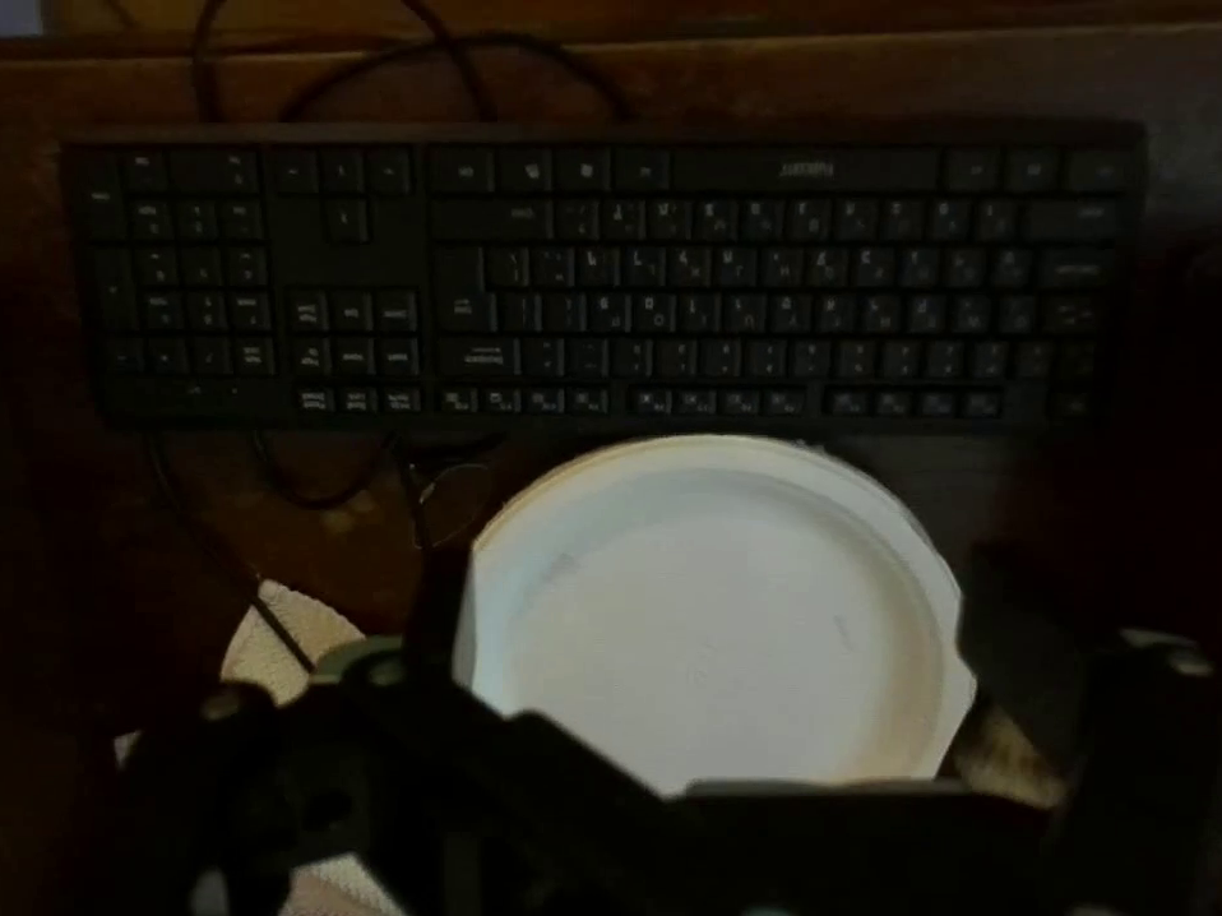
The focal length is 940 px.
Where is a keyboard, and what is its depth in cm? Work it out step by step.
Position in the image: (353, 276)
Endpoints: (79, 281), (1126, 276)
Apparent size = √((1126 − 79)² + (281 − 276)²) = 1047 px
True size ≈ 44.6 cm
Distance = focal length × true size / apparent size = 940 × 44.6 / 1047 = 40.0 cm
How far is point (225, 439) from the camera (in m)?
0.446
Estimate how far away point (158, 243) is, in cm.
40.0
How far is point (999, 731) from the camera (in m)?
0.436
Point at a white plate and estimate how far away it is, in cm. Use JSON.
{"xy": [711, 614], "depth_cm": 43.8}
